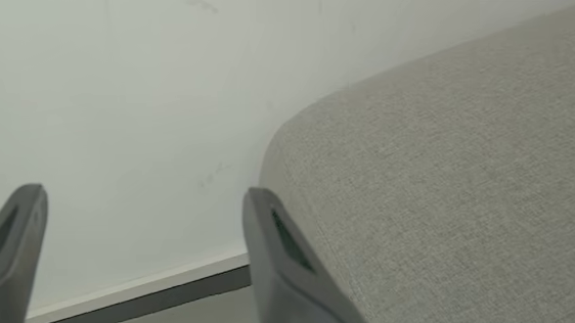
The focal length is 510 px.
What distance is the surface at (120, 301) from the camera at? 729 millimetres
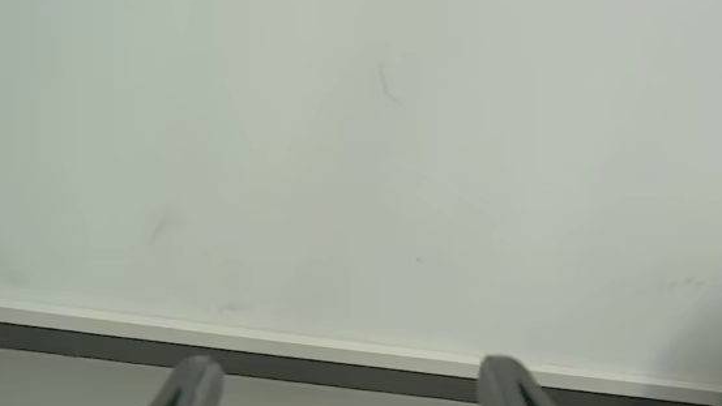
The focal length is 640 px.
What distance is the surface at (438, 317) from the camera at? 712 millimetres
